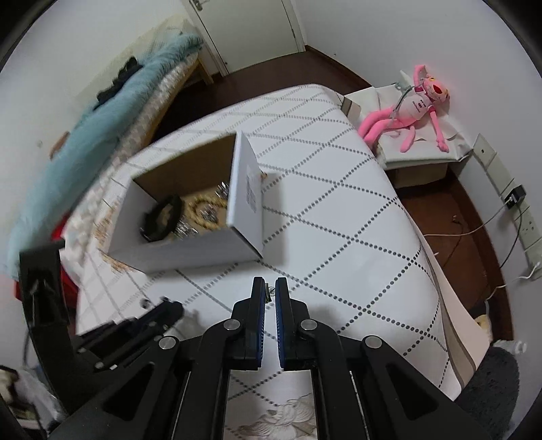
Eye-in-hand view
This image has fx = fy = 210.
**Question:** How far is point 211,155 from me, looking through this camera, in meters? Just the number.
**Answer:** 0.231

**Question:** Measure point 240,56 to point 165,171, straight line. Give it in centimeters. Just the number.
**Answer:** 216.8

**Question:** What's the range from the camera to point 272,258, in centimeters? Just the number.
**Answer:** 20.5

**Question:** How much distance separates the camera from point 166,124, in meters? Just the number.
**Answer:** 1.516

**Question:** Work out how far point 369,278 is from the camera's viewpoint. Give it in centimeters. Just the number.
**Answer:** 16.7

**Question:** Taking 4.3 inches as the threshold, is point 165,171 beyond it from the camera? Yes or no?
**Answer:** yes

